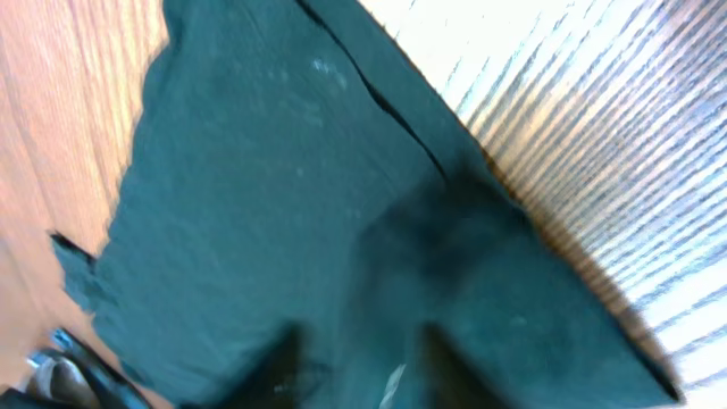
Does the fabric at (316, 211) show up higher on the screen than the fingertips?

Yes.

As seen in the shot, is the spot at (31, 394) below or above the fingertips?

Below.

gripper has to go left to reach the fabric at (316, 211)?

Yes.

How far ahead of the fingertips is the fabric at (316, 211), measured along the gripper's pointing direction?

82 millimetres.

